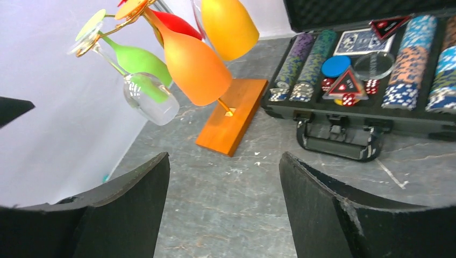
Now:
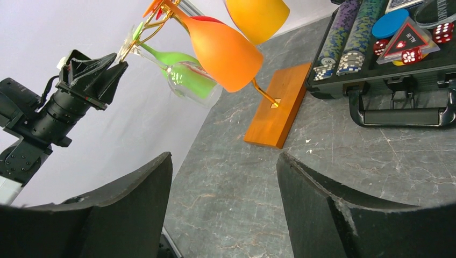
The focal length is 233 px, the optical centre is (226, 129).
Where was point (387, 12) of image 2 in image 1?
[334, 55]
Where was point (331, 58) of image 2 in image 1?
[286, 83]
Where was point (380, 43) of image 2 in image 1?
[327, 82]
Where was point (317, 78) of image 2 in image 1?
[272, 99]
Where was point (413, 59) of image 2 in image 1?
[350, 103]
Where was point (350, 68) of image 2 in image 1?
[302, 98]
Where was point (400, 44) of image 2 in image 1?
[342, 87]
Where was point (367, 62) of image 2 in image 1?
[315, 95]
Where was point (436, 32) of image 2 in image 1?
[367, 85]
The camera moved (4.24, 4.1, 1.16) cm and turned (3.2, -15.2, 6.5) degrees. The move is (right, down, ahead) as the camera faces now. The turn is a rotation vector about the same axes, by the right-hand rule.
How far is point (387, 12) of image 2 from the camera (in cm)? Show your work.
Match in image 1: (334, 55)
Lens distortion: small
With the camera's turn undone = (334, 55) rotated by (-3.2, 15.2, -6.5) degrees = (408, 40)
Shift in y = 40 - 12 = 28 px
Pixels from centre = 40 - 129 = -89 px
Depth = (focal length * move down - pixels from centre * move ahead) / shift = (233 * 4.1 - (-89) * 1.16) / 28 = (955.3 - (-103.24)) / 28 = 1058.54 / 28 = 37.8 cm
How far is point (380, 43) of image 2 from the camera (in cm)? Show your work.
Match in image 1: (327, 82)
Lens distortion: small
With the camera's turn undone = (327, 82) rotated by (-3.2, 15.2, -6.5) degrees = (403, 72)
Shift in y = 72 - 43 = 29 px
Pixels from centre = 72 - 129 = -57 px
Depth = (focal length * move down - pixels from centre * move ahead) / shift = (233 * 4.1 - (-57) * 1.16) / 29 = (955.3 - (-66.12)) / 29 = 1021.42 / 29 = 35.2 cm
